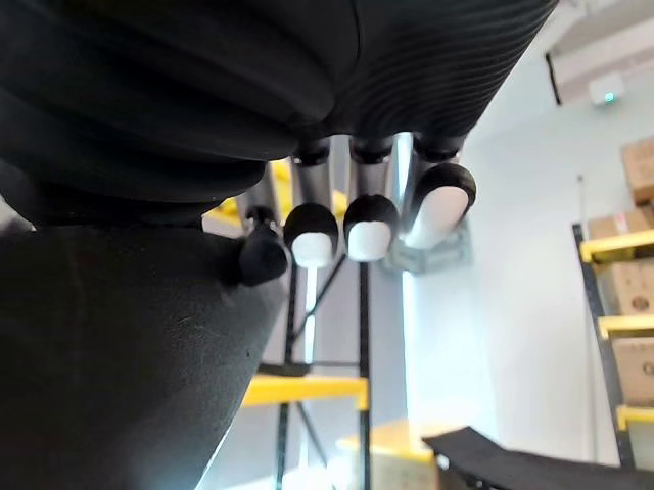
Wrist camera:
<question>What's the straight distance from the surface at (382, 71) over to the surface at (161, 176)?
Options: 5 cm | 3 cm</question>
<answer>5 cm</answer>
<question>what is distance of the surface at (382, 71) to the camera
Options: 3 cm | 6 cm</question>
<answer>6 cm</answer>
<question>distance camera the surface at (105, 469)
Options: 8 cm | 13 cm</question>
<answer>8 cm</answer>
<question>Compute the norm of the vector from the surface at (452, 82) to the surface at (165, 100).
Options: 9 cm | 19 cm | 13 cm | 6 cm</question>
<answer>6 cm</answer>
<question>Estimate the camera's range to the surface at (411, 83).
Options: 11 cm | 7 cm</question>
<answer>7 cm</answer>
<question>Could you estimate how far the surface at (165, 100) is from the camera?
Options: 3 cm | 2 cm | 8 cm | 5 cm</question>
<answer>5 cm</answer>
